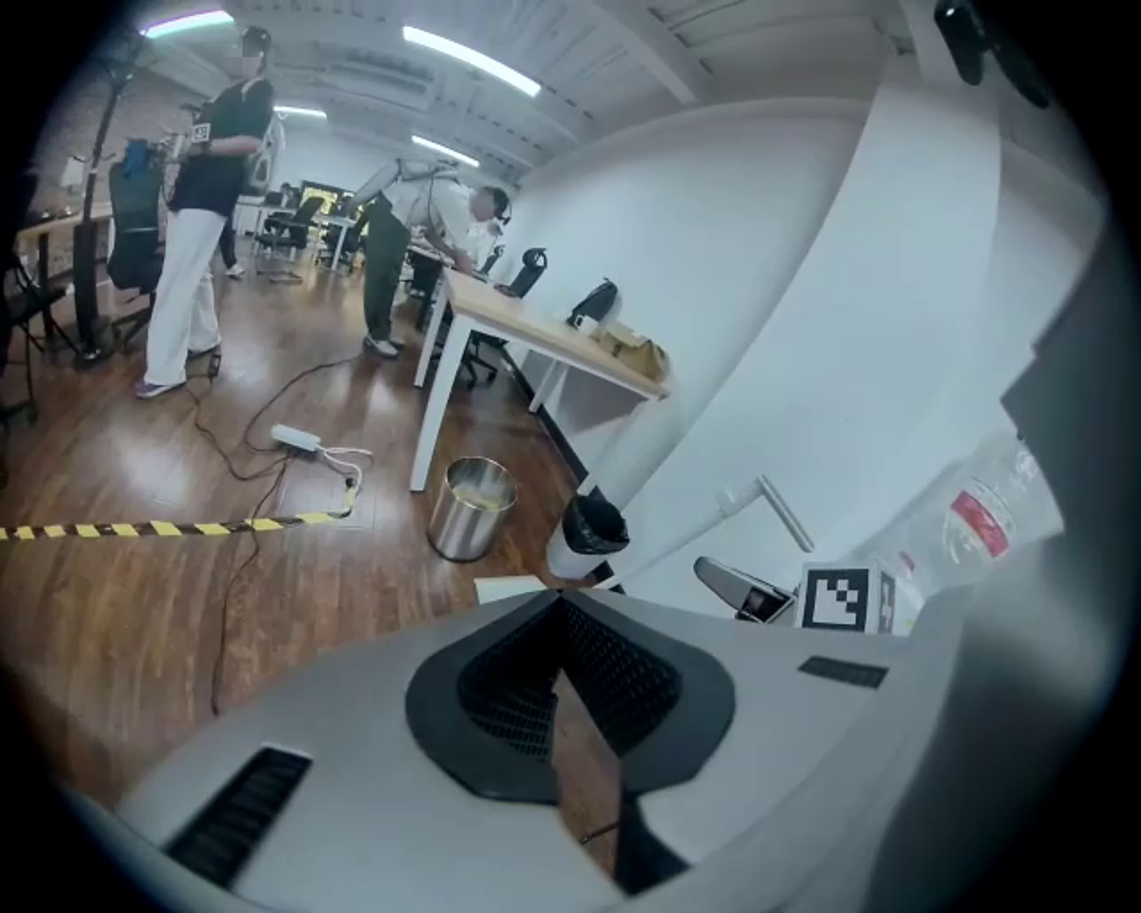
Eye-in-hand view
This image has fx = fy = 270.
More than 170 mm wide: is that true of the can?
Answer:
Yep.
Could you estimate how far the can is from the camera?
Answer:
740 mm.
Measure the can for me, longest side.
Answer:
386 mm.
